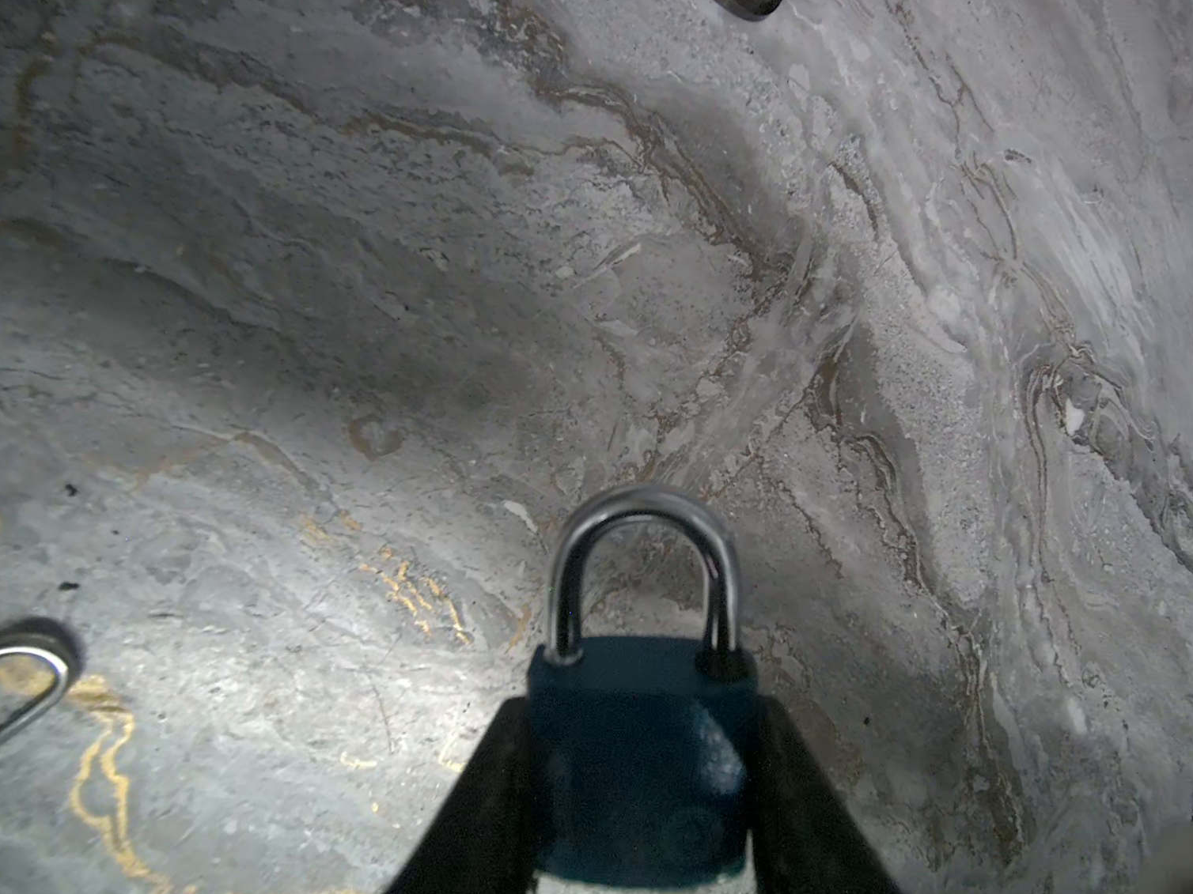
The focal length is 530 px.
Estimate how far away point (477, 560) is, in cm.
17.5
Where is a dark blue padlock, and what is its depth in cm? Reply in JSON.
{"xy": [644, 708], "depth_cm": 8.0}
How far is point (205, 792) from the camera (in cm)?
14.7
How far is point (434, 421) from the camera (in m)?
0.167
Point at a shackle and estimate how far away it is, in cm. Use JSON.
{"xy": [565, 590], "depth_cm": 8.6}
